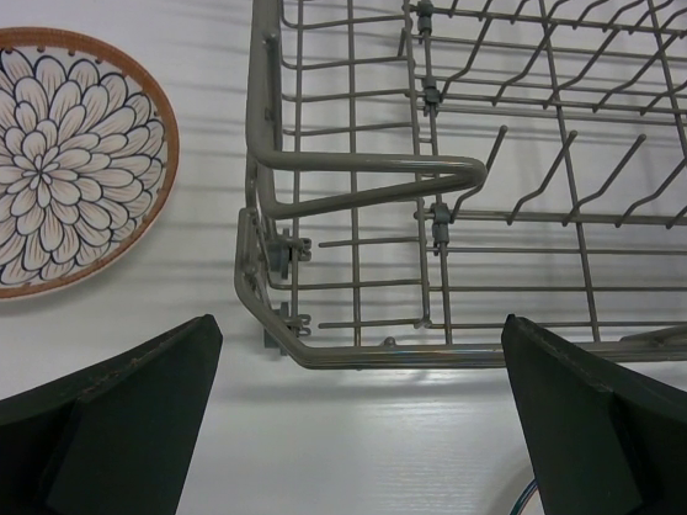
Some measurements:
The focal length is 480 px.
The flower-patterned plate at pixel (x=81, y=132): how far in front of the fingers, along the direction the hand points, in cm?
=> 23.0
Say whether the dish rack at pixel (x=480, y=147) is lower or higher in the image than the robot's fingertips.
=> higher
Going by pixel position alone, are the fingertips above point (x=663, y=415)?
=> yes
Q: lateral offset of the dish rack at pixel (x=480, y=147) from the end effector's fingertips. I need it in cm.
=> right: 9.3
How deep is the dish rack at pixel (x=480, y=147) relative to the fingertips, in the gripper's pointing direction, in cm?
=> 25.2
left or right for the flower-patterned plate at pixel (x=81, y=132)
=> left
